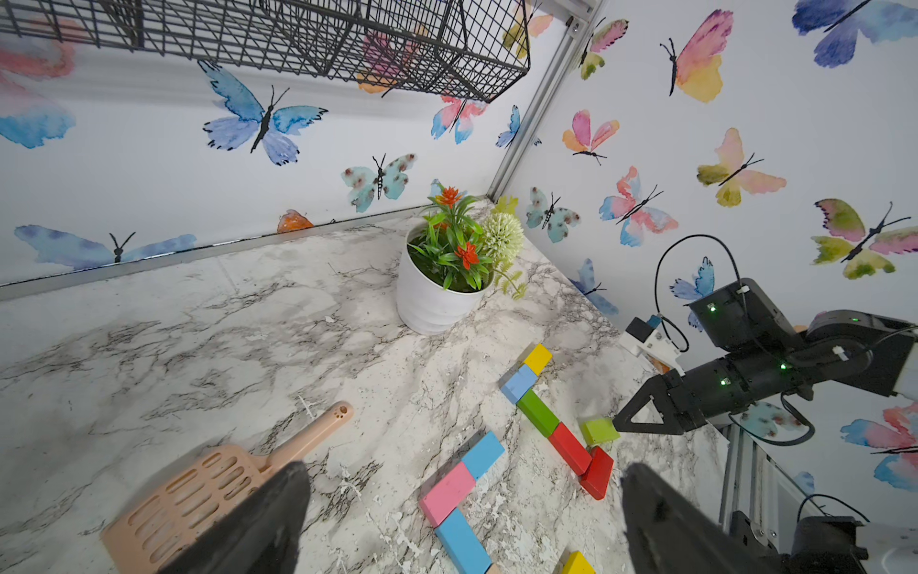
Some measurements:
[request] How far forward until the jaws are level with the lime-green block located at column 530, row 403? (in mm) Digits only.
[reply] 285
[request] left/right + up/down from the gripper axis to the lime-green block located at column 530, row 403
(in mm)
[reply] 98 right, 256 down
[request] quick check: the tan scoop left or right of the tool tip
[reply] left
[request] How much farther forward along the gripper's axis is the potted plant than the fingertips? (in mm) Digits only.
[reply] 296
